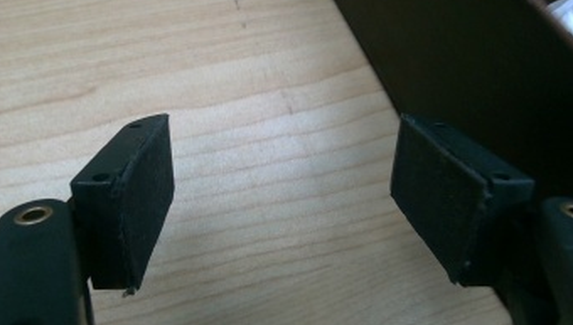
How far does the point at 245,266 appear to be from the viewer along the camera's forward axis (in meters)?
0.11

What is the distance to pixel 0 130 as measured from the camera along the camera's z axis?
12.0cm

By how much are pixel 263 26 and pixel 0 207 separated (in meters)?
0.12

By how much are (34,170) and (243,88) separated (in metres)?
0.08

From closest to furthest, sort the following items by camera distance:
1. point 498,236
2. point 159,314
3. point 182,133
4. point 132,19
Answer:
point 498,236, point 159,314, point 182,133, point 132,19

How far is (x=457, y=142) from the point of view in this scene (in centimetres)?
8.6

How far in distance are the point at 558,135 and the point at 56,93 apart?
0.15 meters

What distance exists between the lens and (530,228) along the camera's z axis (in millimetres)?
71

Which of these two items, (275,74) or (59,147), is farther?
(275,74)

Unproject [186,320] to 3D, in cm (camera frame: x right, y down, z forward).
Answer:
(-2.9, 4.5, 10.4)

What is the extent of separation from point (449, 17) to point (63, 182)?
0.13 metres

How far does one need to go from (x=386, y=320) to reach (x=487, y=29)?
85 millimetres

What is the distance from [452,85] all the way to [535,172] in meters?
0.03

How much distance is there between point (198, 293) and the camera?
107 mm

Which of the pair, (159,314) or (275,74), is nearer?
(159,314)

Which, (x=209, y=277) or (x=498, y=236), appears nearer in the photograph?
(x=498, y=236)

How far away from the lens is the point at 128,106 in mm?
130

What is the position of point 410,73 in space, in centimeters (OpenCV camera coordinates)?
(4.3, -3.1, 12.9)

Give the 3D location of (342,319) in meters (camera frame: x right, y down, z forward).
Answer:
(0.016, 0.046, 0.110)

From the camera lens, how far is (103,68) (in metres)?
0.14

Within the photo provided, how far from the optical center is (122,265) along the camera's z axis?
72 mm

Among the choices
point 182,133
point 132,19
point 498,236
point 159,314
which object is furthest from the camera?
point 132,19

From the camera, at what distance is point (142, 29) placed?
14.7 centimetres
